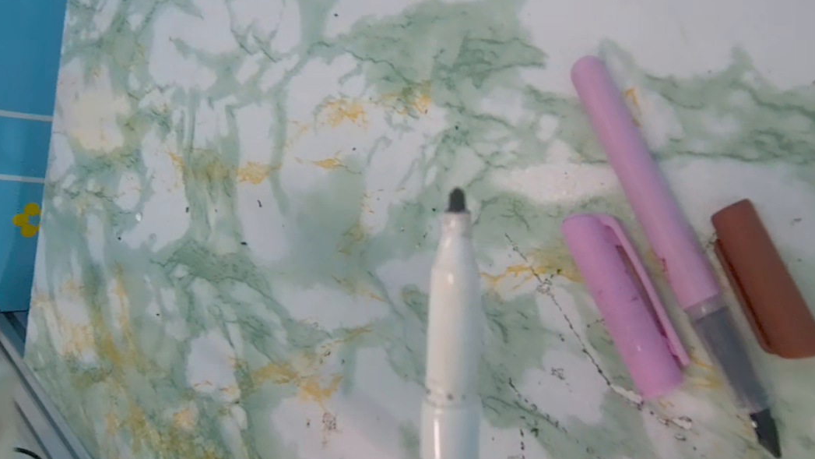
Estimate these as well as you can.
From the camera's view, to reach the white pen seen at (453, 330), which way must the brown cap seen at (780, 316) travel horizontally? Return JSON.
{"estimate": "left"}
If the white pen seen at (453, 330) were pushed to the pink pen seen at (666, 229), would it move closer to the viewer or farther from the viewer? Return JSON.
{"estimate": "farther"}
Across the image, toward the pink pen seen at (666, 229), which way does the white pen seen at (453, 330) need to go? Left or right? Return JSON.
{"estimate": "right"}
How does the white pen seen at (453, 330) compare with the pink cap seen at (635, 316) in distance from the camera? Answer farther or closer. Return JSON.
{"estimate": "closer"}
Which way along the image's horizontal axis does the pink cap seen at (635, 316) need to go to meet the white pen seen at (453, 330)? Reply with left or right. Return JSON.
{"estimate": "left"}
